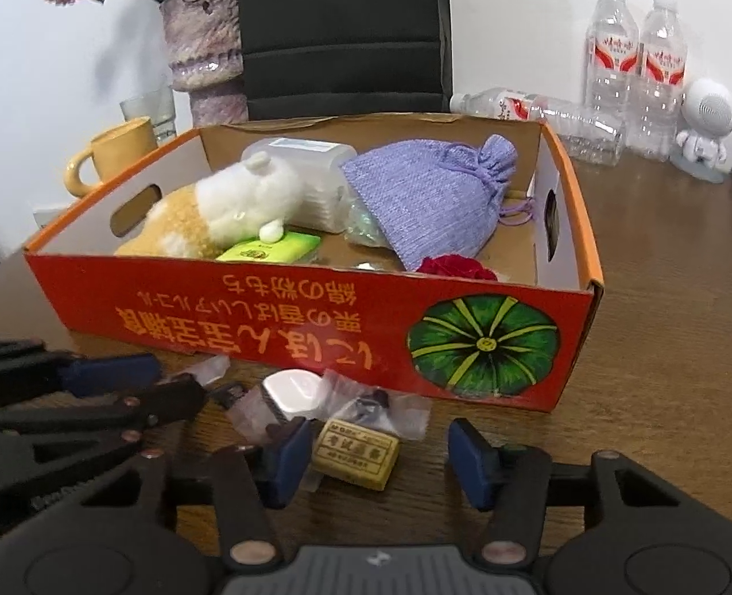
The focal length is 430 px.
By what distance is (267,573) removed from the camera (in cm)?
5.0

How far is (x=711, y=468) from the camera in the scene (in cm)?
13.7

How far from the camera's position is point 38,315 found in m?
0.287

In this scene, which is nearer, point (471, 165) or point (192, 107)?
point (471, 165)

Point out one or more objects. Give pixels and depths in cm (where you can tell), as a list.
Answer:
- green packet [271,248]: 24.9 cm
- yellow rectangular block [357,452]: 16.0 cm
- clear plastic container [317,165]
- purple drawstring pouch [432,194]: 25.4 cm

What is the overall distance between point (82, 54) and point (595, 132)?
959 mm

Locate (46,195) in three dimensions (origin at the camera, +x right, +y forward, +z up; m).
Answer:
(-0.930, 0.964, 0.314)

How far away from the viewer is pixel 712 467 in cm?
13.7

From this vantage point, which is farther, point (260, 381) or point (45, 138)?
point (45, 138)

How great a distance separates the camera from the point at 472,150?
28.8 centimetres

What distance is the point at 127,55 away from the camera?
63.8cm

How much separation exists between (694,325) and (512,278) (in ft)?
0.415

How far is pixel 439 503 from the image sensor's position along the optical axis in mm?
150

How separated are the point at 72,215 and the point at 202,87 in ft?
1.127

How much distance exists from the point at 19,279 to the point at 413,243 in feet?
1.356

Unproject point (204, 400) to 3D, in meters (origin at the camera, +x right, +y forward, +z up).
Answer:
(-0.079, 0.194, -0.049)

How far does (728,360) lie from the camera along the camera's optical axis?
183 mm

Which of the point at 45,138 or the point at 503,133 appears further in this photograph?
the point at 45,138
